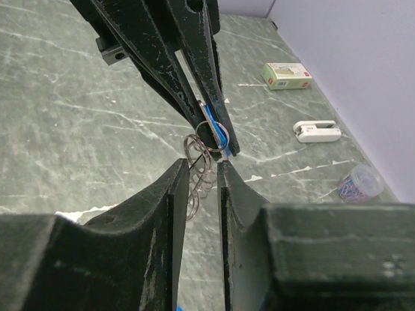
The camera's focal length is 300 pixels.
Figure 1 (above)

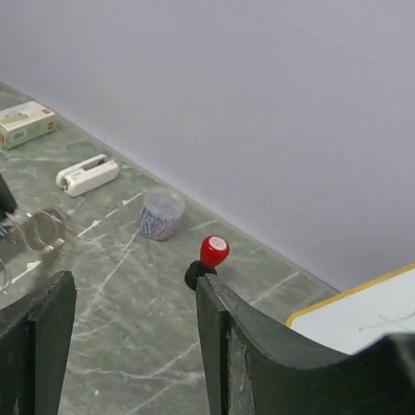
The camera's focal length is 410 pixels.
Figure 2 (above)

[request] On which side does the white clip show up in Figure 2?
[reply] left
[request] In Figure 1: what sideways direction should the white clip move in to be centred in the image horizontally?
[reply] left
